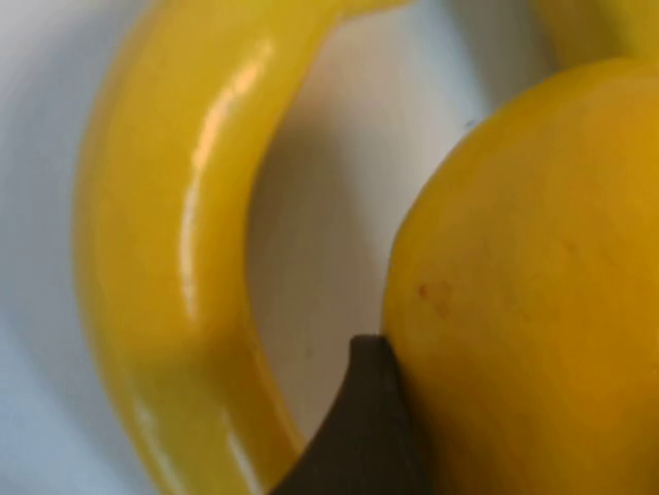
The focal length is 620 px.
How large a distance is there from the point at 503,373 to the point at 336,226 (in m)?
0.076

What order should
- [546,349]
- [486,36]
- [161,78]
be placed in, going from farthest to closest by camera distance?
[486,36] > [161,78] > [546,349]

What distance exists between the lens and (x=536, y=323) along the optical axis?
0.082 m

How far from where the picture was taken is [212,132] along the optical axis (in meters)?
0.120

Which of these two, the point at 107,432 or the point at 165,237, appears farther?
the point at 107,432

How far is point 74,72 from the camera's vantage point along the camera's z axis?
0.475 feet

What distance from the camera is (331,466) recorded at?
6.9cm

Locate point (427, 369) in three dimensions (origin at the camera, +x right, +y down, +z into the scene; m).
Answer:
(0.015, 0.017, 0.091)

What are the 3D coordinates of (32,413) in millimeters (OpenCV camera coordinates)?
(-75, 40, 160)

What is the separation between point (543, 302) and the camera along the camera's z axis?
0.268 feet

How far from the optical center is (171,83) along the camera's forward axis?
0.386 feet

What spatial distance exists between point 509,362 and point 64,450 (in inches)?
4.97

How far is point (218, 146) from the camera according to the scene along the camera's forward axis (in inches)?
4.77

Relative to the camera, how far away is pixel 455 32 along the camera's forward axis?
0.479 ft

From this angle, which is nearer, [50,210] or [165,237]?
[165,237]

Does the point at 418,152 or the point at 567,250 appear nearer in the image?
the point at 567,250

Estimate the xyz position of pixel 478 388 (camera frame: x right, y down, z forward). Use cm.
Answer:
(2.1, 1.8, 8.5)

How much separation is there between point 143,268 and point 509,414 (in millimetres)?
72

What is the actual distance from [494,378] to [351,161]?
0.079 meters

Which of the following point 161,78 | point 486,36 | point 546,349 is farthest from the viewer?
point 486,36

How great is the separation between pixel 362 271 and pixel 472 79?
0.173 feet

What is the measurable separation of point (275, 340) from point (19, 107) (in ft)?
0.268

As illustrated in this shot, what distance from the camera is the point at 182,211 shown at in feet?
0.395
